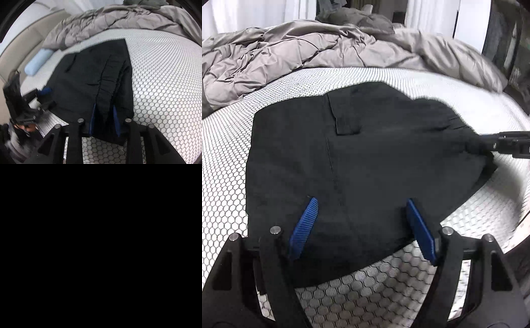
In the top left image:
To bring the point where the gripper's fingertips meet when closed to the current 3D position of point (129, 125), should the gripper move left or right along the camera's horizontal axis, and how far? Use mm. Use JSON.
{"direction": "right", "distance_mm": 26}

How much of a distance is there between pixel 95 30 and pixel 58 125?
0.660m

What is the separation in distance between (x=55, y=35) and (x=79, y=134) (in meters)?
1.106

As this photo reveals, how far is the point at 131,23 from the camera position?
383mm

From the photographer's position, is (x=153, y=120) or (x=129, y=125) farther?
(x=153, y=120)

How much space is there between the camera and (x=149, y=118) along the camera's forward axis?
0.392 feet

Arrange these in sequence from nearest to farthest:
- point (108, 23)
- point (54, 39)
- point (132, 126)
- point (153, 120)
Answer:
point (132, 126), point (153, 120), point (108, 23), point (54, 39)

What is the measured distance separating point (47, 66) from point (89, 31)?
48.5cm

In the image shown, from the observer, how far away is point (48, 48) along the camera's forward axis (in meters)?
0.726

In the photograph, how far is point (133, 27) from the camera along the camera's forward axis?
391 mm

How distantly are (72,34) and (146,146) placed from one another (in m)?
0.831

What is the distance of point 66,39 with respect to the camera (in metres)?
0.564

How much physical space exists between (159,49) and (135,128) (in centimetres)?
29.7

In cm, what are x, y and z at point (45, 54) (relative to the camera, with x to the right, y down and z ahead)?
(-71.1, -40.0, 68.6)

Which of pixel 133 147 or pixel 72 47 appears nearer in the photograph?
pixel 133 147

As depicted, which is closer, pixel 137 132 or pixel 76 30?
pixel 137 132

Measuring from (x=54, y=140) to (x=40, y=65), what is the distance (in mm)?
941

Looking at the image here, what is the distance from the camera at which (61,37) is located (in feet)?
2.151

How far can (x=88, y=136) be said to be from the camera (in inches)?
2.54

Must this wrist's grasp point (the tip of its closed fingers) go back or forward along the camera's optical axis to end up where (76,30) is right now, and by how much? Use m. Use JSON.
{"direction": "forward", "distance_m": 0.443}

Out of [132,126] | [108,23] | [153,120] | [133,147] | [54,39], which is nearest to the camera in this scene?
[133,147]

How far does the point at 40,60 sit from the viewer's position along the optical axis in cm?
63.8

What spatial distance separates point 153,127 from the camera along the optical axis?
0.062 m

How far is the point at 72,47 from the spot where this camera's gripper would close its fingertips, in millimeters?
618

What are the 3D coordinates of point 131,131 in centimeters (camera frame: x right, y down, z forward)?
(2.7, 4.2, 6.2)

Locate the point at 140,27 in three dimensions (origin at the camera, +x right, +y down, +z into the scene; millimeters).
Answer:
(250, -402, 360)

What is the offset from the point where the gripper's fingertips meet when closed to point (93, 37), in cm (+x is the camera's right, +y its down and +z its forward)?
(-8.2, -42.4, 38.5)
